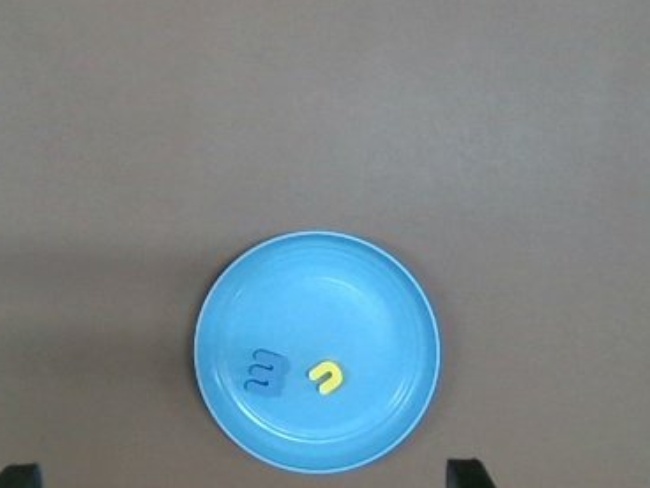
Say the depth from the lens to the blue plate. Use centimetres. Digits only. 56.4
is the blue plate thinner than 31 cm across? yes
